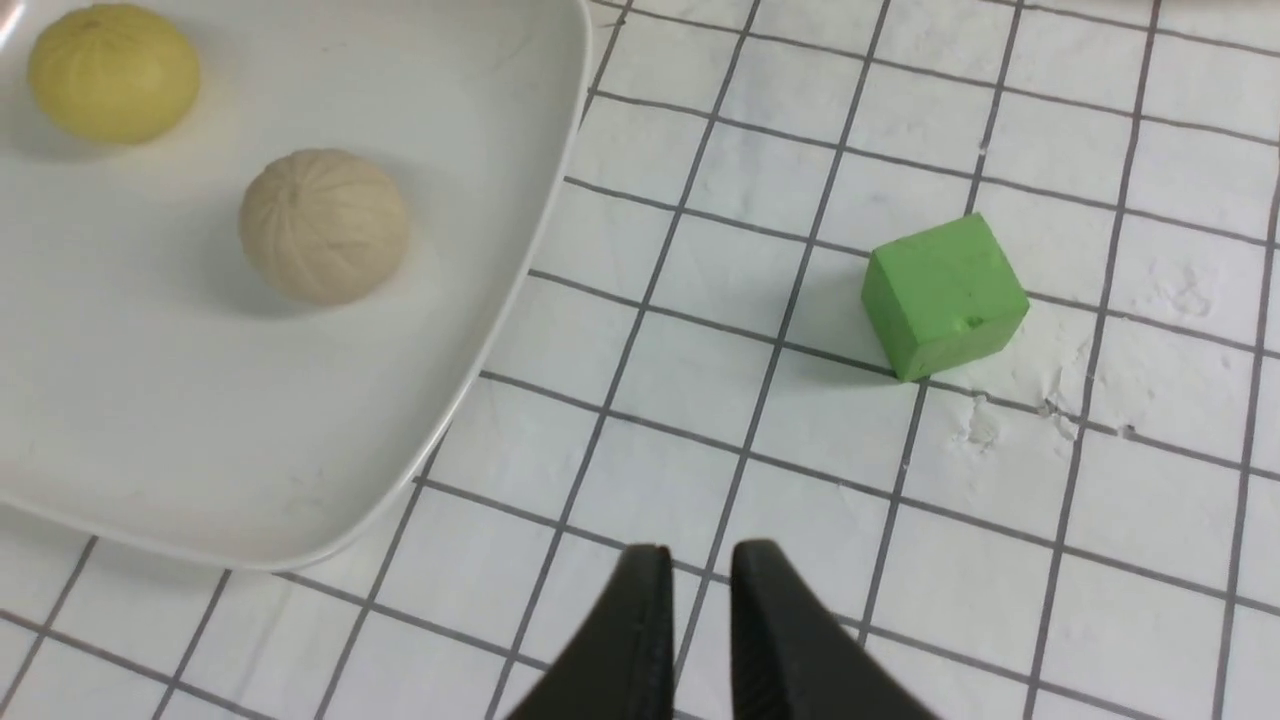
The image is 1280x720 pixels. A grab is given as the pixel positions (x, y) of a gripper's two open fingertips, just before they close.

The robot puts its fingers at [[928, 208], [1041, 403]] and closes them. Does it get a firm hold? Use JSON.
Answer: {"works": true}

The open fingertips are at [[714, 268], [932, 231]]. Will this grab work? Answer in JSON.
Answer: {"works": false, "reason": "slips"}

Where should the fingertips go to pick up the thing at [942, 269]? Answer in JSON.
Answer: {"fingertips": [[887, 239], [991, 401]]}

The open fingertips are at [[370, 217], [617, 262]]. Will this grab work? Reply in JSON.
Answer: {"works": false, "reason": "finger_hits_object"}

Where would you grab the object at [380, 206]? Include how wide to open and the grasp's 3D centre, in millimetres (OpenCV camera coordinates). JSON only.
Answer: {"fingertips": [[245, 310], [432, 184]], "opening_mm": 73, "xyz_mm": [-106, -43, 302]}

